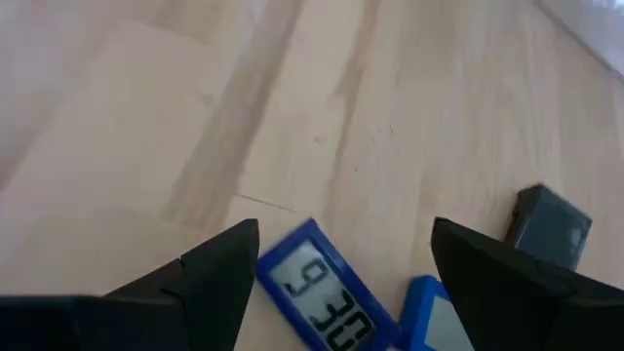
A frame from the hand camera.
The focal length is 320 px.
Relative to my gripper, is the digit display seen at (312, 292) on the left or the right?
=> Left
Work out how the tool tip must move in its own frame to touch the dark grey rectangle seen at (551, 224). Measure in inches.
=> Right by 4.4 inches; down by 0.9 inches; forward by 1.8 inches
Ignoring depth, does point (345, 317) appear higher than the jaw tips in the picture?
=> No
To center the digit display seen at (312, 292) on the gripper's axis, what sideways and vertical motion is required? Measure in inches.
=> Left by 0.4 inches; down by 1.5 inches
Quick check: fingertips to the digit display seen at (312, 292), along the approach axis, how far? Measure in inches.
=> Approx. 0.6 inches
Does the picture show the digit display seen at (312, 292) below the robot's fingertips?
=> Yes
